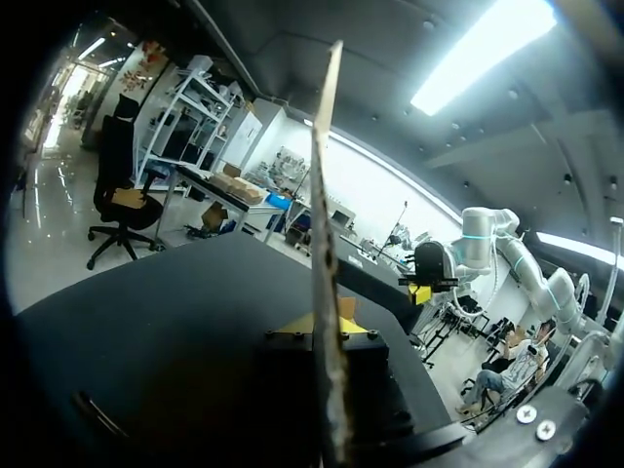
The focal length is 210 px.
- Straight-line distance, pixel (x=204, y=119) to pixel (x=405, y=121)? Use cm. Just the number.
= 365.5
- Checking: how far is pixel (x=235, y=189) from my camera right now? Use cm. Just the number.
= 127.1
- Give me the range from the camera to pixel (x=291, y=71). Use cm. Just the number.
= 329.1
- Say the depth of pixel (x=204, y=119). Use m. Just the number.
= 2.517
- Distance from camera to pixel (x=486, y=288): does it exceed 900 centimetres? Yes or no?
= no
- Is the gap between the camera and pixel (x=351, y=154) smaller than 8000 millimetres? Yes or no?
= yes
